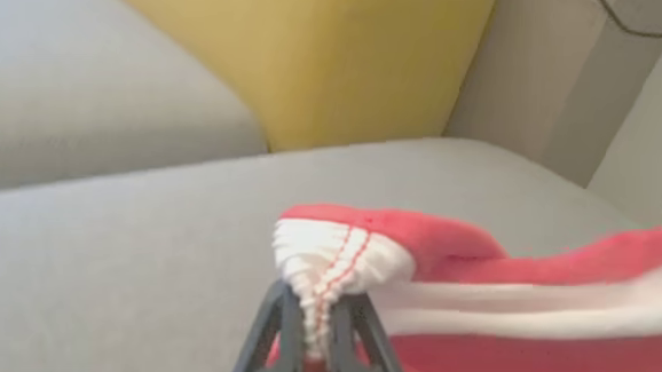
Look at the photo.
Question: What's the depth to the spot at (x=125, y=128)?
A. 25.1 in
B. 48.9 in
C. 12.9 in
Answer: A

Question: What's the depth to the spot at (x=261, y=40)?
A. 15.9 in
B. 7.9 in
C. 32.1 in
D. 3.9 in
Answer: C

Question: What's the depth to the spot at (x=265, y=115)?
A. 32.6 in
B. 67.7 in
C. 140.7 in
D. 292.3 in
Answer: A

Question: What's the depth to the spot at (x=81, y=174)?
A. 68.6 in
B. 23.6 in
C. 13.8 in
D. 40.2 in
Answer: B

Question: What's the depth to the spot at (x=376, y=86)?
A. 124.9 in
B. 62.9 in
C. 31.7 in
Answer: C

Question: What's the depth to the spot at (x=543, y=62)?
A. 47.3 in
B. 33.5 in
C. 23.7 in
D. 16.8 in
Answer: B

